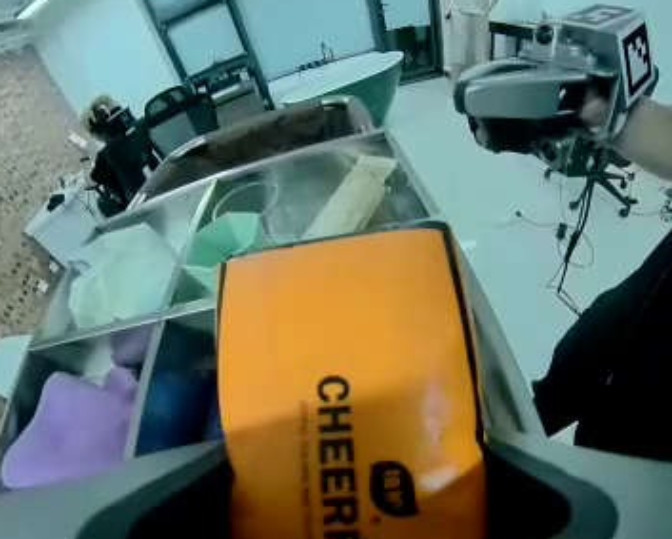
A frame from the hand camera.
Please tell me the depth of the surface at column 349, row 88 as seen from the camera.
I'd say 3047 millimeters.

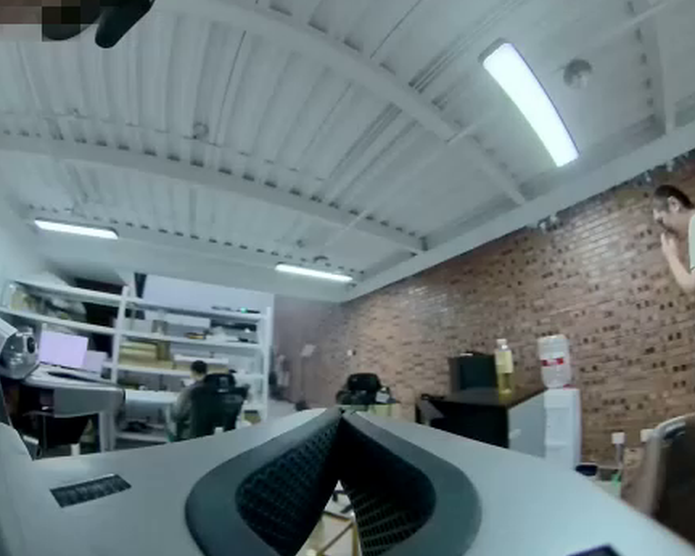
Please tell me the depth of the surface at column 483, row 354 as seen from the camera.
I'd say 3543 millimeters.

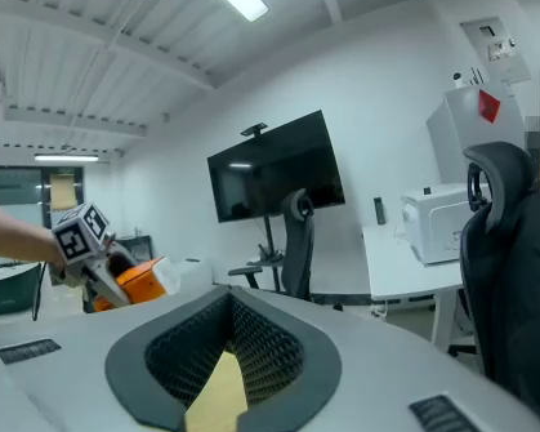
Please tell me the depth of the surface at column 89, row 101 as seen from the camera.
I'd say 2343 millimeters.

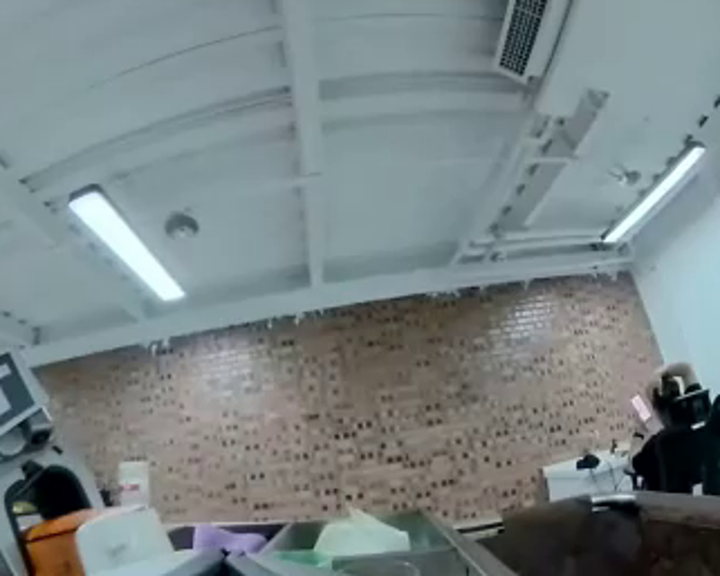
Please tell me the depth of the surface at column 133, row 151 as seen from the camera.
I'd say 2260 millimeters.

